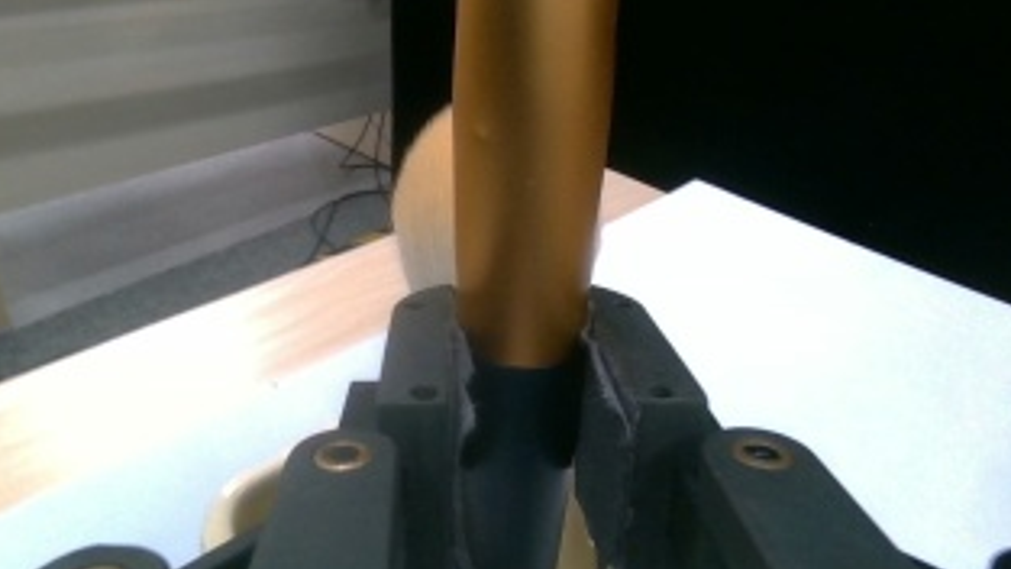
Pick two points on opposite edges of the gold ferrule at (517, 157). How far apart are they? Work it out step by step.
Real size ≈ 1.8 cm
Edge pixels: (456, 154), (601, 162)
Size in pixels = √((601 − 456)² + (162 − 154)²) = 145 px
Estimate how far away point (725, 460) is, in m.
0.068
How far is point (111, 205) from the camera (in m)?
1.614
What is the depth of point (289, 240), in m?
1.759
